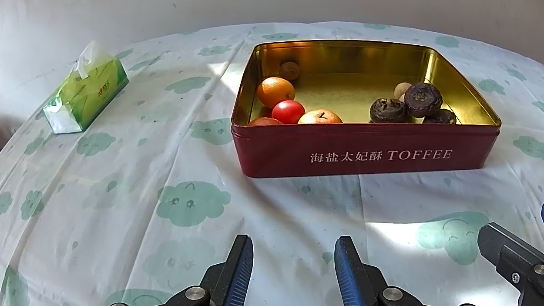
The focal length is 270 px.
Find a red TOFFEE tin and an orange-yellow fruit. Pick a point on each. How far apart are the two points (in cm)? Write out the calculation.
Red TOFFEE tin: at (365, 153), depth ≈ 20.2 cm
Orange-yellow fruit: at (320, 116), depth ≈ 21.9 cm
Offset across the image ≈ 4.6 cm
Depth offset = 21.9 - 20.2 = 1.7 cm
Total distance = √(offset across the image² + depth offset²) = √(4.6² + 1.7²) = 4.9 cm
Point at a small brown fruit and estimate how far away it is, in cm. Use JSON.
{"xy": [290, 70], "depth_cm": 32.8}
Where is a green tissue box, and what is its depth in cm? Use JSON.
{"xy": [86, 94], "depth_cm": 29.3}
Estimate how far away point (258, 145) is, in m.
0.20
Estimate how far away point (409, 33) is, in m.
0.47
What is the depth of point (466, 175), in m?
0.21
